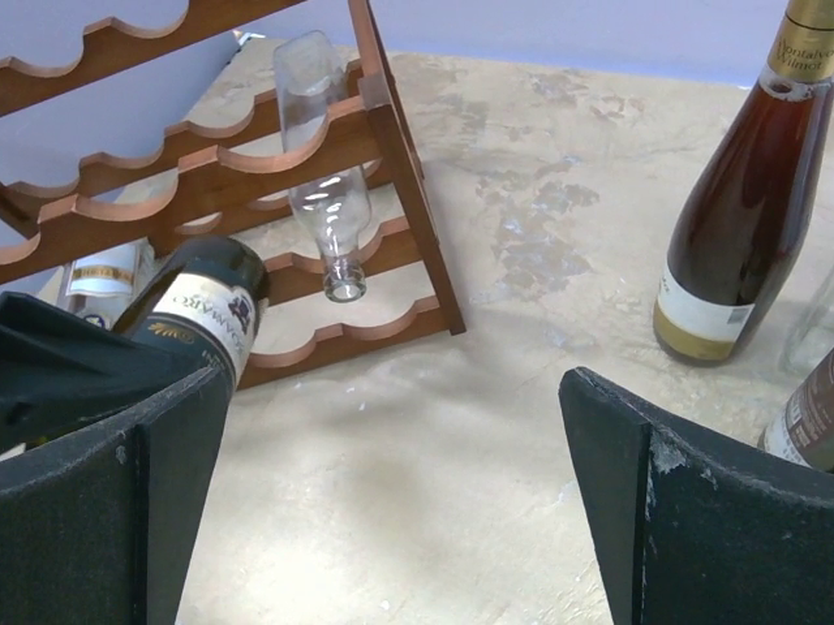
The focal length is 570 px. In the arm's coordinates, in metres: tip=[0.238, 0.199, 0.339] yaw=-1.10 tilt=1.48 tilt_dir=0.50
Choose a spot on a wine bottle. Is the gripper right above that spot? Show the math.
Wine bottle: pixel (194, 313)
Going straight down, the gripper lands at: (515, 576)
Error right in the picture ≈ -0.137 m
Error up in the picture ≈ 0.101 m
Picture right, in the arm's axes = (cos(yaw), sin(yaw)) = (cos(-1.10), sin(-1.10)) = (0.454, -0.891)
Picture up, in the arm's axes = (-sin(yaw), cos(yaw)) = (0.891, 0.454)
Move = error right × picture right + error up × picture up = -0.137 × (0.454, -0.891) + 0.101 × (0.891, 0.454) = (0.028, 0.168) m
Target = tip + move = (0.238, 0.199) + (0.028, 0.168) = (0.266, 0.367) m
Length of the move = √(0.028² + 0.168²) = 0.170 m
Lined up (within 0.02 m)? 0.170 ≥ 0.02, so no
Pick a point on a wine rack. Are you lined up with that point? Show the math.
Wine rack: pixel (72, 227)
Going straight down, the gripper lands at: (515, 576)
Error right in the picture ≈ -0.228 m
Error up in the picture ≈ 0.170 m
Picture right, in the arm's axes = (cos(yaw), sin(yaw)) = (cos(-1.10), sin(-1.10)) = (0.454, -0.891)
Picture up, in the arm's axes = (-sin(yaw), cos(yaw)) = (0.891, 0.454)
Move = error right × picture right + error up × picture up = -0.228 × (0.454, -0.891) + 0.170 × (0.891, 0.454) = (0.048, 0.280) m
Target = tip + move = (0.238, 0.199) + (0.048, 0.280) = (0.286, 0.479) m
Length of the move = √(0.048² + 0.280²) = 0.284 m
Lined up (within 0.02 m)? 0.284 ≥ 0.02, so no
